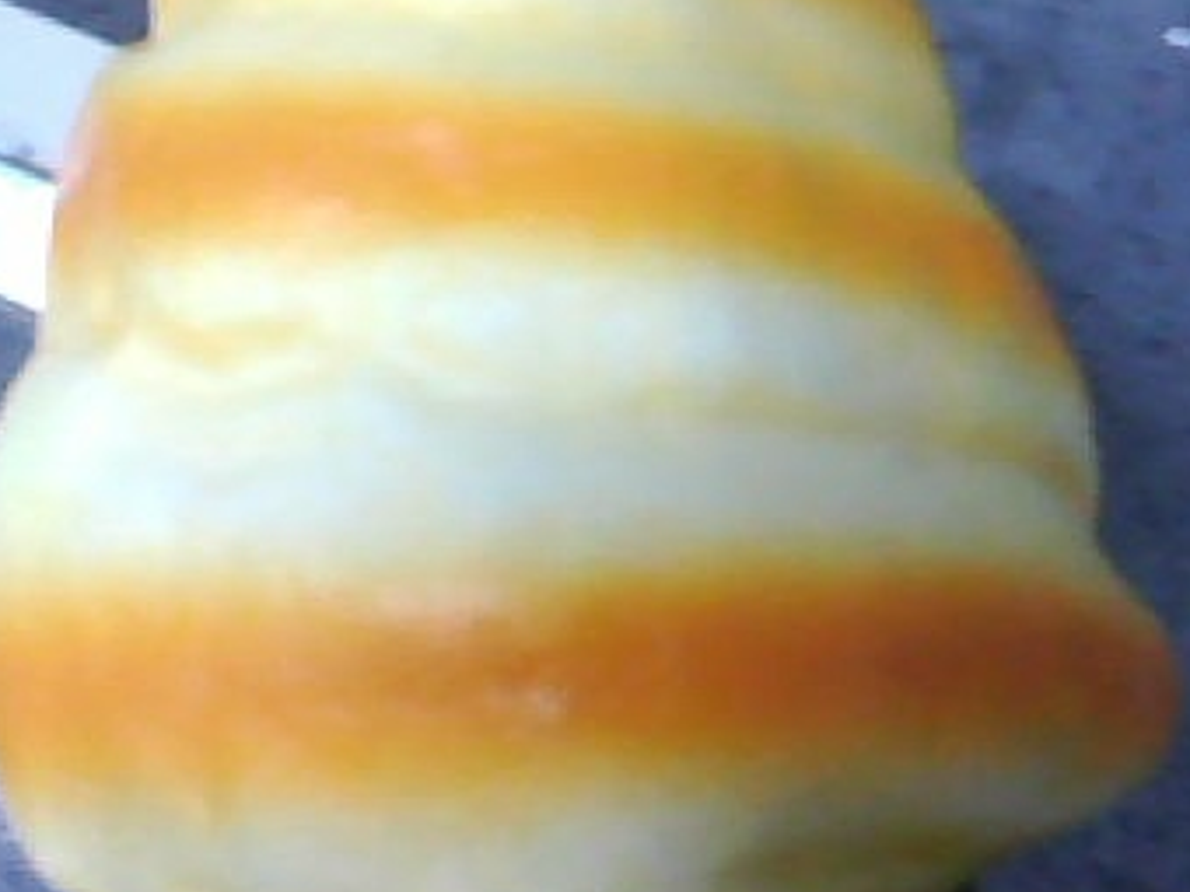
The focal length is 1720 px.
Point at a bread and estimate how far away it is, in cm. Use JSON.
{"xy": [533, 582], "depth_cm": 7.6}
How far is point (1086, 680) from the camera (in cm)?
9.1
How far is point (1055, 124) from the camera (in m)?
0.254
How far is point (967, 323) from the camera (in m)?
0.090
